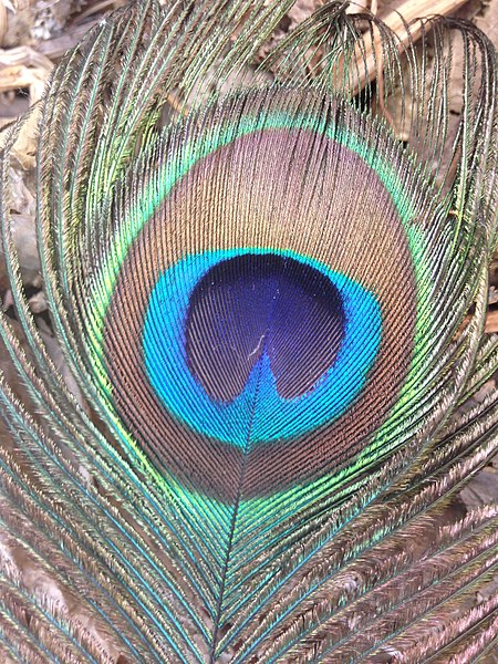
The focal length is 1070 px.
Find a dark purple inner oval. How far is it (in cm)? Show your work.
Position in the image: (262, 324)
Edges: (185, 339), (343, 309)
Size in pixels = sqrt((343 - 185)**2 + (339 - 309)**2) = 161 px
Actual size ~ 1.9 cm
Distance from the camera = focal length * actual size / size in pixels = 1070 * 1.9 / 161 = 12.6 cm
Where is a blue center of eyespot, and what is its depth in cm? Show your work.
Position in the image: (258, 344)
Edges: (143, 344), (377, 344)
Size in pixels = 377 - 143 = 234 px
Actual size ~ 2.8 cm
Distance from the camera = focal length * actual size / size in pixels = 1070 * 2.8 / 234 = 12.8 cm
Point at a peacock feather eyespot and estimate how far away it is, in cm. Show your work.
Position in the image: (261, 291)
Edges: (221, 494), (294, 92)
Size in pixels = sqrt((294 - 221)**2 + (494 - 92)**2) = 409 px
Actual size ~ 4.9 cm
Distance from the camera = focal length * actual size / size in pixels = 1070 * 4.9 / 409 = 12.8 cm
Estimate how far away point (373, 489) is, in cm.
11.6
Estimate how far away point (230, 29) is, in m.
0.14
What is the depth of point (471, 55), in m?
0.14
